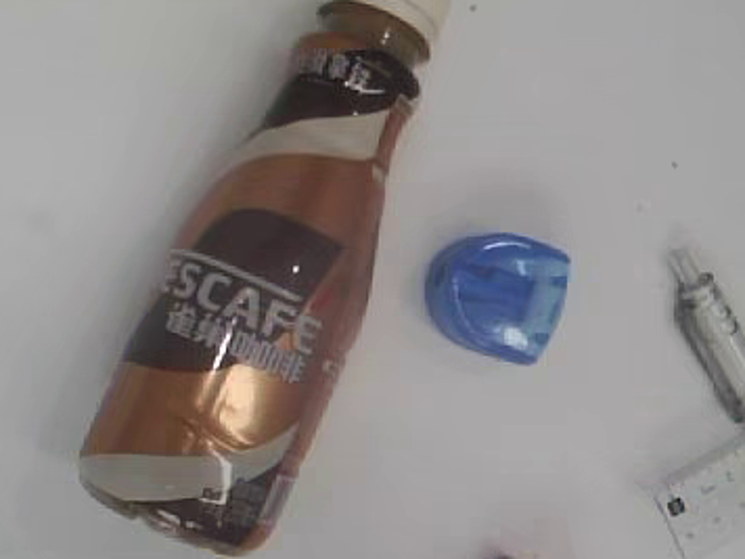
Q1. Camera distance of the bottle seen at (220, 390), in centimeters?
A1. 25.7

Q2. need width of the blue pencil sharpener
[centimeters]
A2. 4.1

Q3. Can you estimate how far the blue pencil sharpener seen at (494, 289) is from the bottle seen at (220, 390), in centimeters?
A3. 10.0

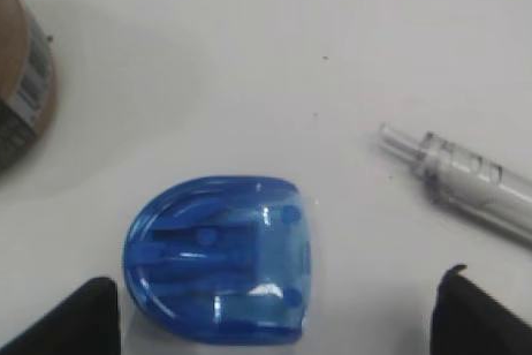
Q4. Camera distance of the blue pencil sharpener, in centimeters?
A4. 12.5

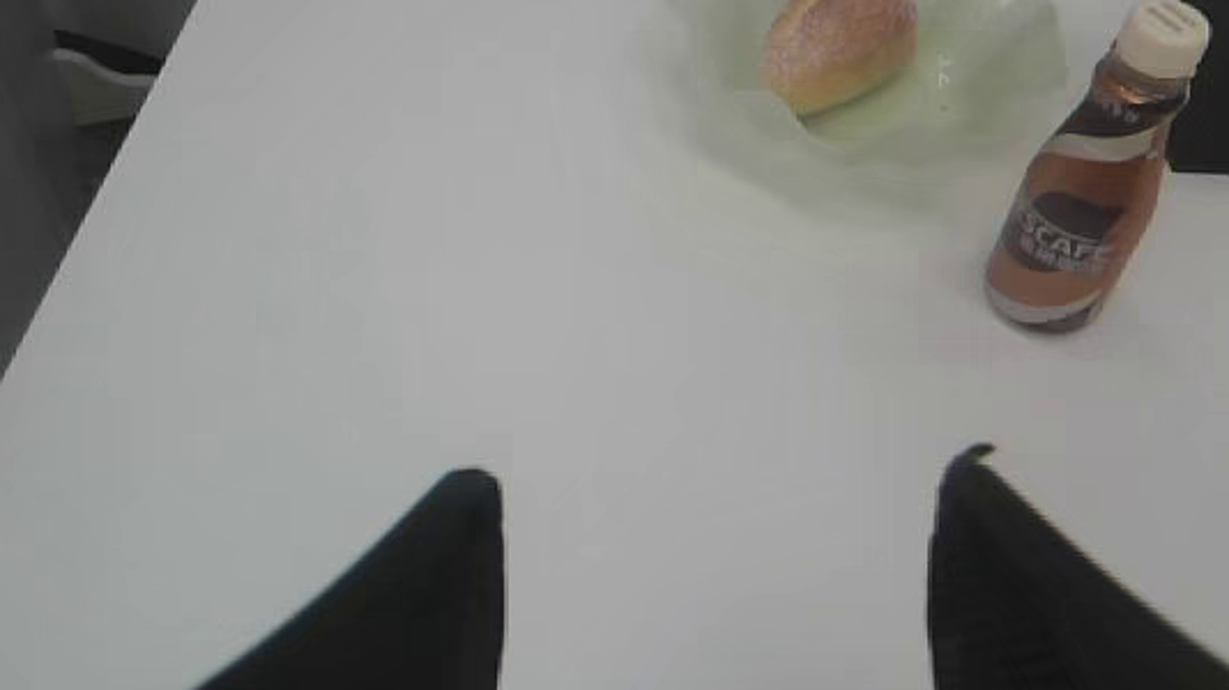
Q5. Camera distance of the coffee bottle, in centimeters?
A5. 48.0

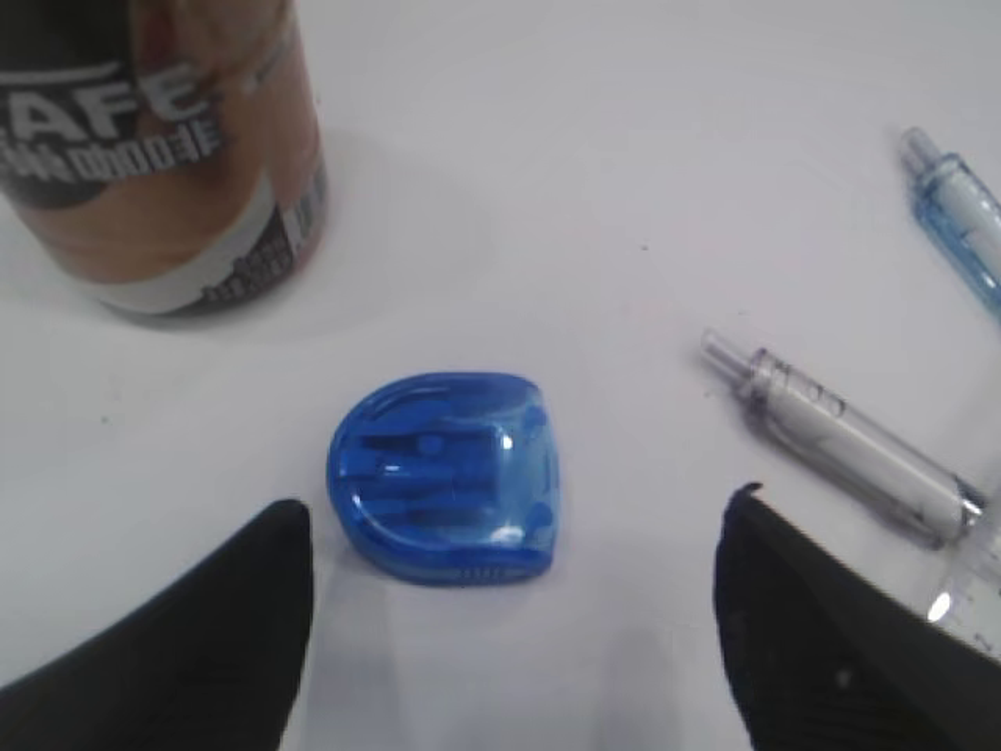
Q6. Camera distance of the bottle seen at (161, 160), in centimeters?
A6. 11.6

